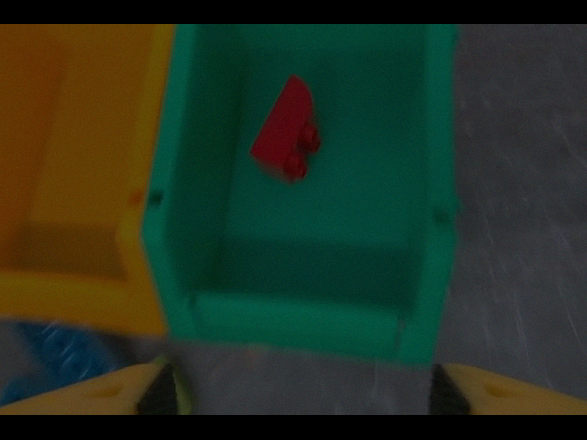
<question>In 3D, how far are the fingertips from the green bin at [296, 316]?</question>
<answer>12.9 centimetres</answer>
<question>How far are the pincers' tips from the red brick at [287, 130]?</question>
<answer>17.5 centimetres</answer>
